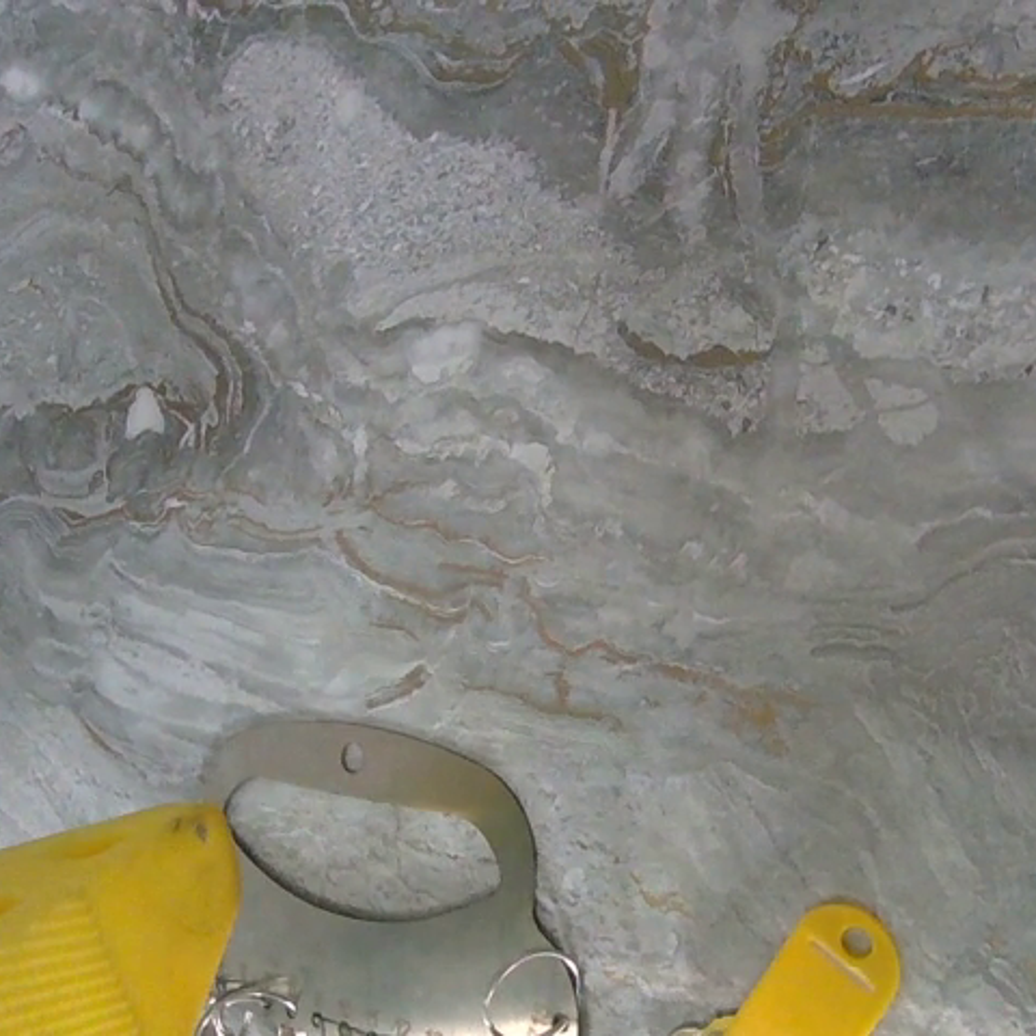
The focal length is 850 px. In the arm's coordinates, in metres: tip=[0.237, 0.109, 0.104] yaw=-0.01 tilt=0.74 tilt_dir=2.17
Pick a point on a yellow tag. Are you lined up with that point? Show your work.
Yellow tag: pixel (829, 983)
Going straight down, the gripper lands at: (857, 746)
Error right in the image ~ -0.008 m
Error up in the image ~ -0.046 m
Image right, in the arm's axes = (cos(yaw), sin(yaw)) = (cos(-0.01), sin(-0.01)) = (1.000, -0.010)
Image up, in the arm's axes = (-sin(yaw), cos(yaw)) = (0.010, 1.000)
Move = error right * image right + error up * image up = -0.008 * (1.000, -0.010) + (-0.046) * (0.010, 1.000) = (-0.008, -0.046) m
Target = tip + move = (0.237, 0.109) + (-0.008, -0.046) = (0.229, 0.063) m
Length of the move = sqrt((-0.008)**2 + (-0.046)**2) = 0.047 m
Lined up (within 0.02 m)? 0.047 >= 0.02, so no
